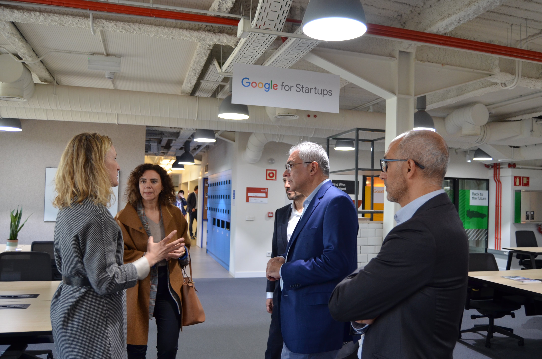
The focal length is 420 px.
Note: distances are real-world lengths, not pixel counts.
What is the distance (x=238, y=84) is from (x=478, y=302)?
134 inches

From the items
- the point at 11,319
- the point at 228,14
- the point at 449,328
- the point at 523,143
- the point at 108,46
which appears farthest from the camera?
the point at 523,143

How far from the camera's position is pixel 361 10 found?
252 centimetres

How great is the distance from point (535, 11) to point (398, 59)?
1346 millimetres

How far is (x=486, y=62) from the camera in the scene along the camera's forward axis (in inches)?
195

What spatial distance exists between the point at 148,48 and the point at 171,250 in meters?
3.75

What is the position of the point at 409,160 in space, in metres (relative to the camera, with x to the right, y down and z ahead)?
(0.45, -0.06, 1.33)

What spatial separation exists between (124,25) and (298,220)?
2.90 m

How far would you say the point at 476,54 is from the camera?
16.1 ft

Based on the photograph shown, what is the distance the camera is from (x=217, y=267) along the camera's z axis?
9683 millimetres

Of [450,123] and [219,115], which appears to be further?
[450,123]

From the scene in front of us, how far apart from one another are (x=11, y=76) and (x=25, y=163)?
143 inches

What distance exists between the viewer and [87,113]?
255 inches

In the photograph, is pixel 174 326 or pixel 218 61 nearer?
pixel 174 326

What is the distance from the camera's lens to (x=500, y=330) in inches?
179

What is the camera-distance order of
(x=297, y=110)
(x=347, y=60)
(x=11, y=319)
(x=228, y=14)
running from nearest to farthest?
1. (x=11, y=319)
2. (x=228, y=14)
3. (x=347, y=60)
4. (x=297, y=110)

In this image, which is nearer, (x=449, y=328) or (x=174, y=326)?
(x=449, y=328)

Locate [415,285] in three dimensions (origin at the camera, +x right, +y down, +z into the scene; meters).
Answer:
(0.41, 0.30, 1.16)

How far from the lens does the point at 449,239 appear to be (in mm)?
1183

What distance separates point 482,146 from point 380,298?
927 centimetres

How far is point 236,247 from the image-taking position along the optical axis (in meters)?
8.72

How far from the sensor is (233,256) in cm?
880

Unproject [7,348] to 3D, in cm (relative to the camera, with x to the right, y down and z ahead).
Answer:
(-167, 107, 269)
